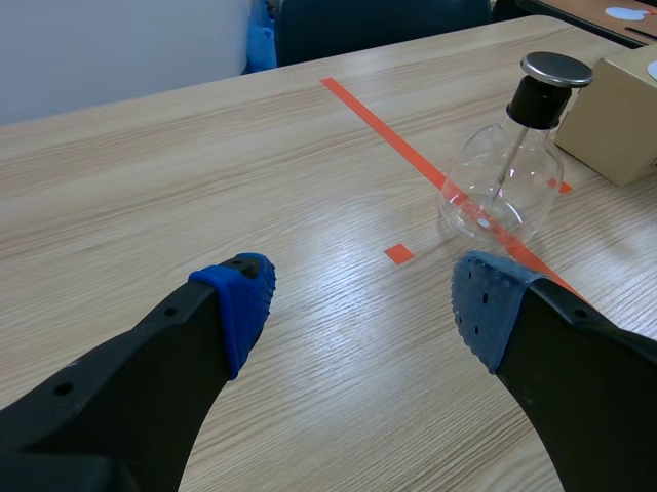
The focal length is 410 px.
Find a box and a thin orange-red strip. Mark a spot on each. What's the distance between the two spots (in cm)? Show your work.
Box: pixel (608, 130), depth ≈ 43.0 cm
Thin orange-red strip: pixel (509, 241), depth ≈ 36.9 cm
Difference in the image plane ≈ 18.2 cm
Depth difference = 43.0 − 36.9 = 6.1 cm
Distance = √(difference in the image plane² + depth difference²) = √(18.2² + 6.1²) = 19.2 cm
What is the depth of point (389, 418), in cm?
27.0
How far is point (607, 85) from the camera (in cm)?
41.5
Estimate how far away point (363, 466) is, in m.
0.250
